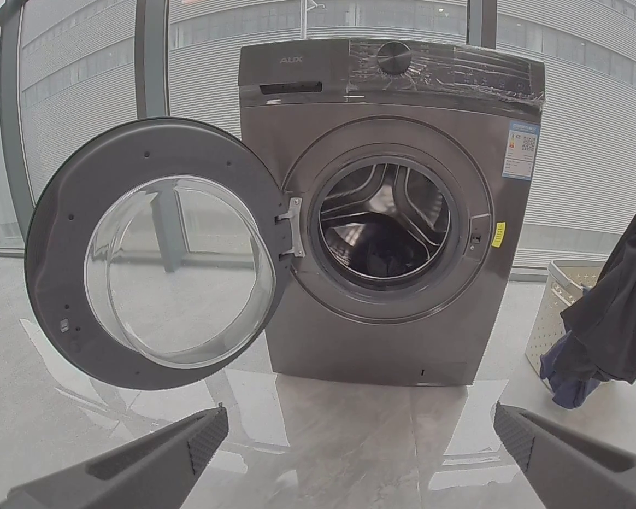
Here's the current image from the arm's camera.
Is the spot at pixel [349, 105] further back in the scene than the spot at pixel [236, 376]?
No.

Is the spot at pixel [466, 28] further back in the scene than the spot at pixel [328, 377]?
Yes.

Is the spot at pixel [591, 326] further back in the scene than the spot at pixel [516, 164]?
No.

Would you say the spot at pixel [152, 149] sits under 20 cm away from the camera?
No.

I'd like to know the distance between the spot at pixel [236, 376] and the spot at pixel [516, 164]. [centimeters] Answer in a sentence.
The distance of the spot at pixel [236, 376] from the spot at pixel [516, 164] is about 90.7 cm.

